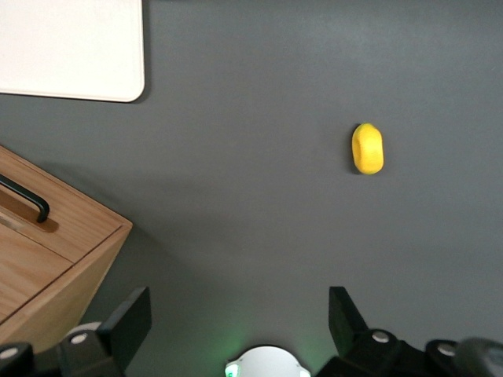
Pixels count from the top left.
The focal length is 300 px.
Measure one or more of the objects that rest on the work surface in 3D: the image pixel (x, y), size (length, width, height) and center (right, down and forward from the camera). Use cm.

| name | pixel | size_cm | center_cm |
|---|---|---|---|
| yellow toy | [367, 144] | [7.8, 4.1, 5.1] | [18.8, -6.7, 50.1] |

